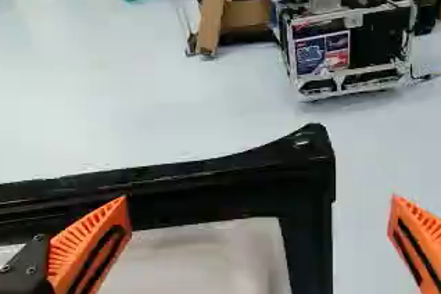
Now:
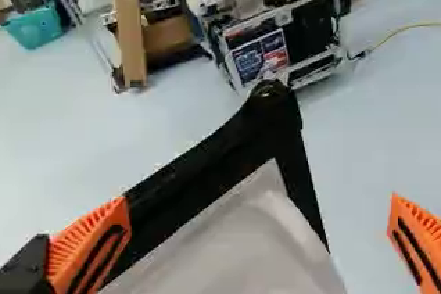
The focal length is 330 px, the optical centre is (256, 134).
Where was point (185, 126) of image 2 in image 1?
[235, 101]
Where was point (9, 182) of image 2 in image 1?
[78, 107]
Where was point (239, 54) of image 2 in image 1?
[301, 46]
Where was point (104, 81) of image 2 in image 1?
[180, 43]
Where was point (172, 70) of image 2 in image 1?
[242, 47]
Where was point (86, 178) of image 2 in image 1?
[139, 121]
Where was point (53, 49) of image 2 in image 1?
[146, 5]
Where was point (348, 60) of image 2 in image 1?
[411, 78]
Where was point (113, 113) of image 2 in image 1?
[177, 75]
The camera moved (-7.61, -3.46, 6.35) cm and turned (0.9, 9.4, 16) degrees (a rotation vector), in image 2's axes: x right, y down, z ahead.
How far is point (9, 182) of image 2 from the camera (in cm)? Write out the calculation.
Same point in image 1: (78, 107)
Lens distortion: small
Corrected for the turn = (78, 107) rotated by (-0.9, -9.4, -16) degrees = (1, 173)
Disparity in y = 173 - 182 = -9 px, too small to triangulate
Depth ≈ 170.4 cm
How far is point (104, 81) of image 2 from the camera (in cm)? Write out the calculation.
Same point in image 1: (180, 43)
Lens distortion: small
Corrected for the turn = (180, 43) rotated by (-0.9, -9.4, -16) degrees = (98, 77)
Disparity in x = 98 - 104 = -6 px, too small to triangulate
Depth ≈ 241.0 cm
